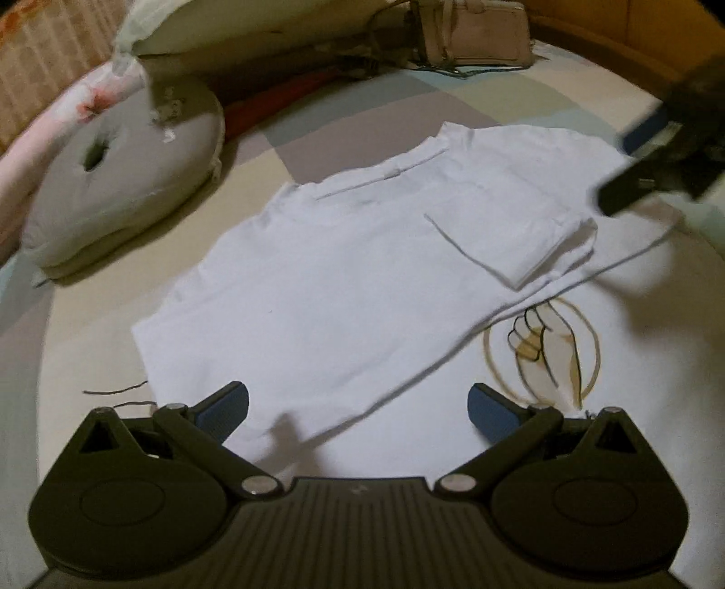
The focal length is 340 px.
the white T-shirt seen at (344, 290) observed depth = 8.7 inches
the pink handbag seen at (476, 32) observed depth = 15.6 inches
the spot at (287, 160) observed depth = 13.0 inches
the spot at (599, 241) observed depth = 8.1 inches
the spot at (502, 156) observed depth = 10.9 inches
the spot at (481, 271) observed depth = 8.2 inches
